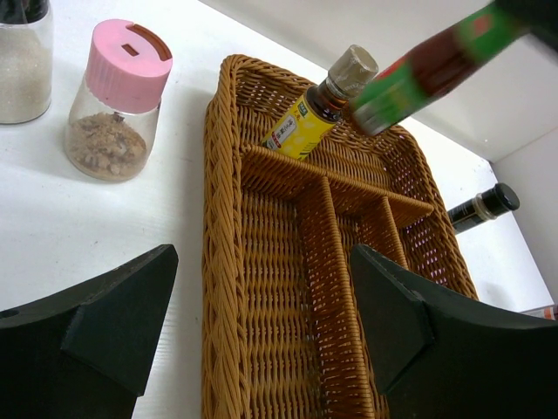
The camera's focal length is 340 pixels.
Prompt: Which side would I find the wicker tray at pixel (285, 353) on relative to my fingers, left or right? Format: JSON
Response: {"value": "right"}

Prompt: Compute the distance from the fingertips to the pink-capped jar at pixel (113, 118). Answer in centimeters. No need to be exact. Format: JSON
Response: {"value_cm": 14}

